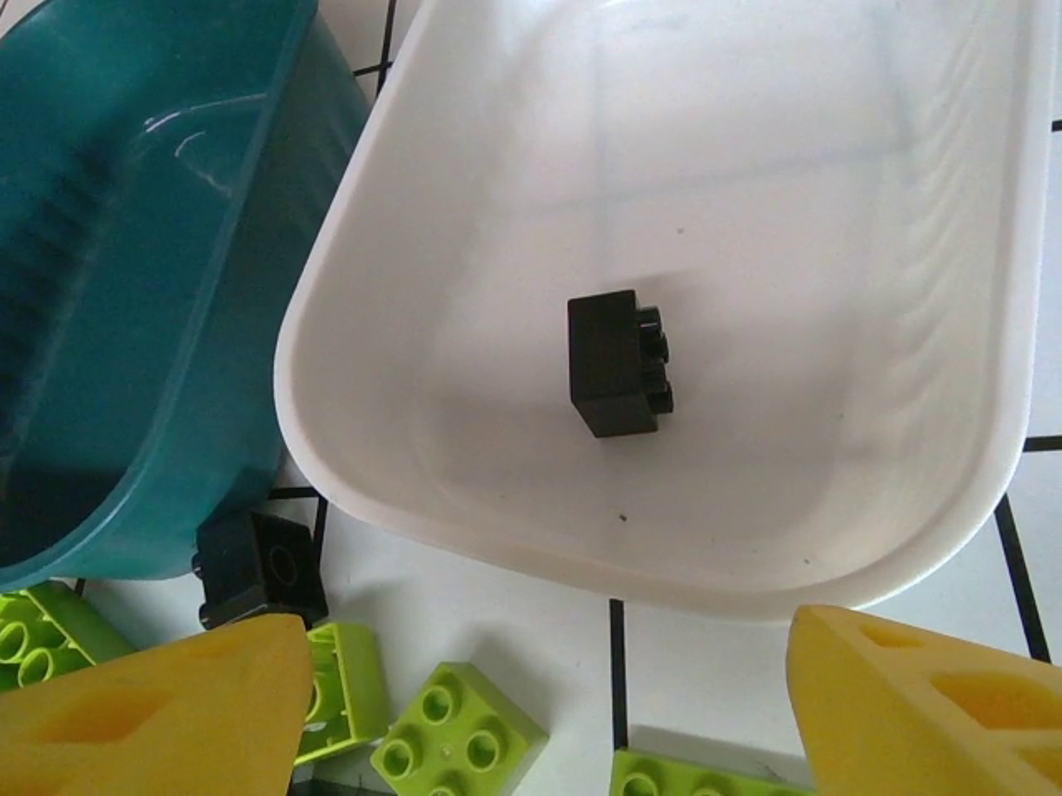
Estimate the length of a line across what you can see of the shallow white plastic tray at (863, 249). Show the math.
Physical size: about 16.1 cm
Edges: (306, 271), (1033, 318)
Apparent size = sqrt((1033 - 306)^2 + (318 - 271)^2) = 729 px
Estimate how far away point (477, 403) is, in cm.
21.5
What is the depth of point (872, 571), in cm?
11.1
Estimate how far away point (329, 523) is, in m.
0.22
